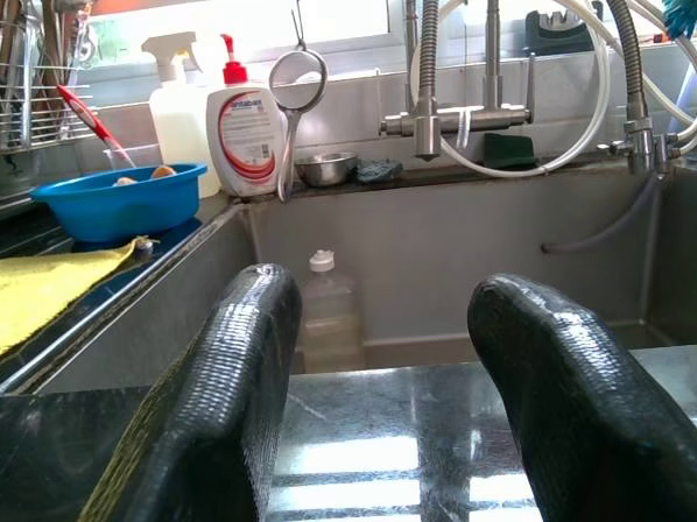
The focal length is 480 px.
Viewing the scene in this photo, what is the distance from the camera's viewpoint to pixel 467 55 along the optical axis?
57.3 cm

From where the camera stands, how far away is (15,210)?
1.775ft

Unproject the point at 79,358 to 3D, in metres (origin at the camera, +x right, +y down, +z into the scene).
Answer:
(-0.144, 0.052, 0.254)

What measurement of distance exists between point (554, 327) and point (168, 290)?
1.110 feet

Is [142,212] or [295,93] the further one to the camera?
[295,93]

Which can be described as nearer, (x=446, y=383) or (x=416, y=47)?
(x=446, y=383)

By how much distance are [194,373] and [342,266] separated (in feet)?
1.79

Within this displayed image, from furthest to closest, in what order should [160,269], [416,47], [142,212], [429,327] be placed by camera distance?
1. [429,327]
2. [416,47]
3. [142,212]
4. [160,269]

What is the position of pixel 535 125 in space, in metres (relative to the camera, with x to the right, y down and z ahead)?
(0.238, -0.173, 0.590)

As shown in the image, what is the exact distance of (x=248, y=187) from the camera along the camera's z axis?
1.879 ft

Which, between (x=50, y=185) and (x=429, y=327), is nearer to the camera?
(x=50, y=185)

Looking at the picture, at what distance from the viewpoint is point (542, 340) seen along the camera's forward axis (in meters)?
0.07

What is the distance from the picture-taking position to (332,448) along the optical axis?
0.15 meters

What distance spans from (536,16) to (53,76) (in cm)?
58.4

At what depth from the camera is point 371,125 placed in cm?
60.5

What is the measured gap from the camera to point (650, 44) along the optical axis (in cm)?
55.8

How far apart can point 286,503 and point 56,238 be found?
45.8 cm

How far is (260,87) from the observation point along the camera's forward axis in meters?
0.55

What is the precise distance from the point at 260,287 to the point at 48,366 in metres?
0.21

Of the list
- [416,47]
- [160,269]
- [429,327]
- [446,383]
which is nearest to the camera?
[446,383]

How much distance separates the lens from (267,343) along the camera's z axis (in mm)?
71

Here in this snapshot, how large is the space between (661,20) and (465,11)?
8.03 inches

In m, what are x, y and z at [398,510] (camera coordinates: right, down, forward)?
(0.013, 0.066, 0.124)
